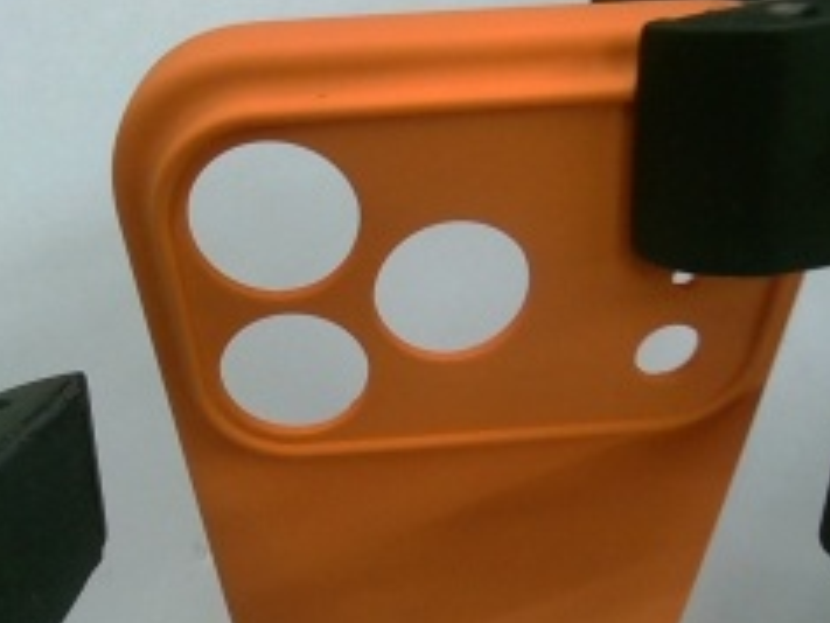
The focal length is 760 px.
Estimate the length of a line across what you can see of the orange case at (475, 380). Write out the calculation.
Actual span ≈ 7.6 cm
Edges: (185, 459), (794, 294)
Span in pixels = √((794 - 185)² + (459 - 294)²) = 631 px
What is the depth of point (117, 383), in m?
0.235
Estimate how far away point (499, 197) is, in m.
0.075
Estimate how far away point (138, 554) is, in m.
0.210
